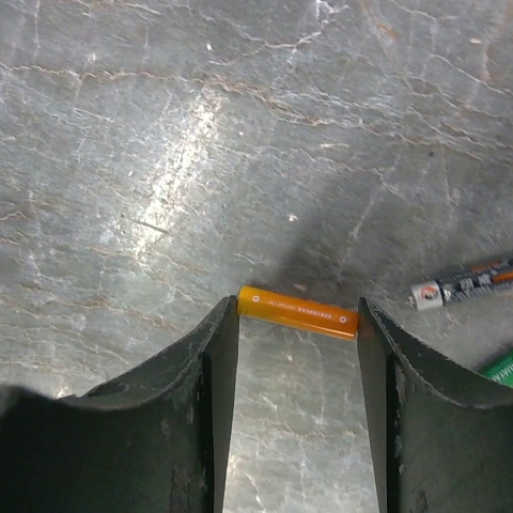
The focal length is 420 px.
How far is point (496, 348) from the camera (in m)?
0.159
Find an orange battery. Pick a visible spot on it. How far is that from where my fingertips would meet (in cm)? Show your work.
Where the fingertips would meet: at (298, 308), depth: about 14.9 cm
Orange battery: at (271, 307), depth: about 14.7 cm
Ahead = object depth - fingertip depth = 14.7 - 14.9 = -0.2 cm
Right of the fingertips: about -0.9 cm
Down from the fingertips: about -0.1 cm
Distance = sqrt(ahead^2 + right^2 + down^2) = sqrt((-0.2)^2 + (-0.9)^2 + (-0.1)^2) = 0.9 cm
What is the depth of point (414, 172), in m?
0.145
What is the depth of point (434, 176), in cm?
14.5
